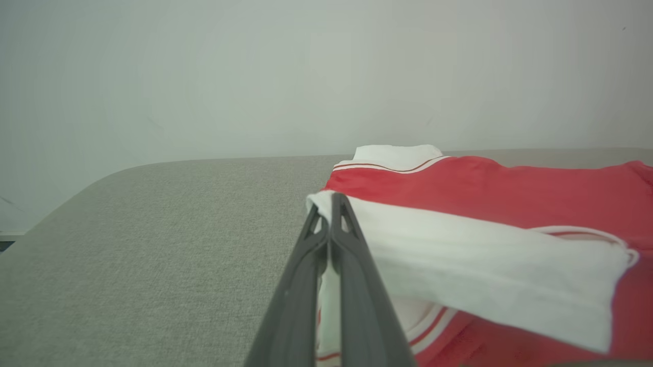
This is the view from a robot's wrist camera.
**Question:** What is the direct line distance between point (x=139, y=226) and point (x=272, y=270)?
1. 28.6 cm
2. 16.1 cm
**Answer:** 2

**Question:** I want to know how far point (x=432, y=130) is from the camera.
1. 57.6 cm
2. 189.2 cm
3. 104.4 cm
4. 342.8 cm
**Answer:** 1

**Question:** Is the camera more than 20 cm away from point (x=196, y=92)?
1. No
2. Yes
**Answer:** 2

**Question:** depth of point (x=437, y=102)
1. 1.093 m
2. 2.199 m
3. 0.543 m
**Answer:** 3

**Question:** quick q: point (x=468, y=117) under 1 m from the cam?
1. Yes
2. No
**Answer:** 1

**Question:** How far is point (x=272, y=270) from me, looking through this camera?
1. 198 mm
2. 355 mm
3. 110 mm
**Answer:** 1

